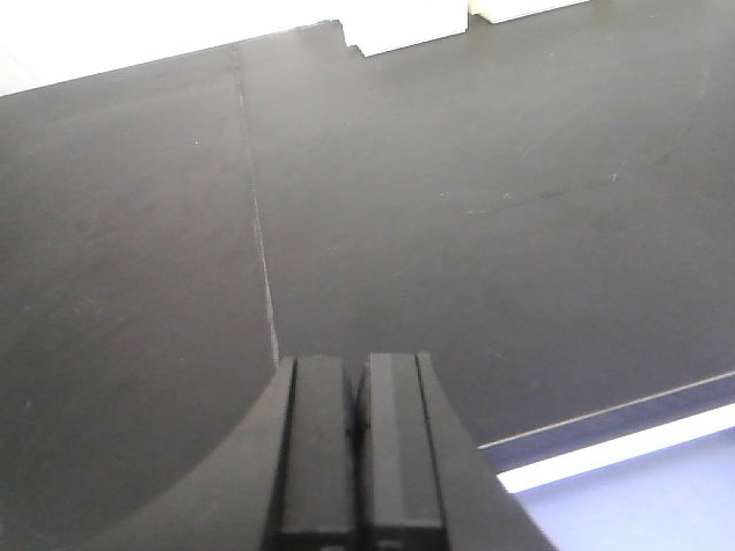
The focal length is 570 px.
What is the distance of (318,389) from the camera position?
0.105m

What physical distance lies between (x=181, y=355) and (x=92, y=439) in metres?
0.061

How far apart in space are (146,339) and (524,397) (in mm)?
220

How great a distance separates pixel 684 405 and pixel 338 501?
24.2 cm

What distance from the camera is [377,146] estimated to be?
0.491 m

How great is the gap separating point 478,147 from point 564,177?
8.1 cm

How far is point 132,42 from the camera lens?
80.7 cm

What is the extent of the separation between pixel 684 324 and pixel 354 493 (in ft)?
0.854

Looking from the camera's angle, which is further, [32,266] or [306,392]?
[32,266]

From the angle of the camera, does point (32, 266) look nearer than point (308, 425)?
No

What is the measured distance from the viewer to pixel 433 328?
31.4cm

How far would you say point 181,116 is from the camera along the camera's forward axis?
0.624 m

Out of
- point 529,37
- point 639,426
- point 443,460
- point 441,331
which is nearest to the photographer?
point 443,460

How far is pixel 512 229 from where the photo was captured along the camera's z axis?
14.52 inches

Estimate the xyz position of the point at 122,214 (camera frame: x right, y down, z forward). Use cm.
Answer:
(-20.4, -5.1, 47.1)

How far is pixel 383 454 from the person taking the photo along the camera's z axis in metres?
0.087

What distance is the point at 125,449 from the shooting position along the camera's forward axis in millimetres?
285

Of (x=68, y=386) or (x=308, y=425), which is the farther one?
(x=68, y=386)

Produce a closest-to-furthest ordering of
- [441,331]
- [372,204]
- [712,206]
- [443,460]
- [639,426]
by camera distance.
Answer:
[443,460]
[639,426]
[441,331]
[712,206]
[372,204]

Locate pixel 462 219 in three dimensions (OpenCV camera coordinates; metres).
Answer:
(0.064, -0.038, 0.387)

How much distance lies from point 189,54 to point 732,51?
66.1 centimetres

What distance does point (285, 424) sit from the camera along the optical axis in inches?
3.69

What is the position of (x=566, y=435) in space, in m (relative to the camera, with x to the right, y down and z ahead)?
(0.088, 0.071, 0.261)
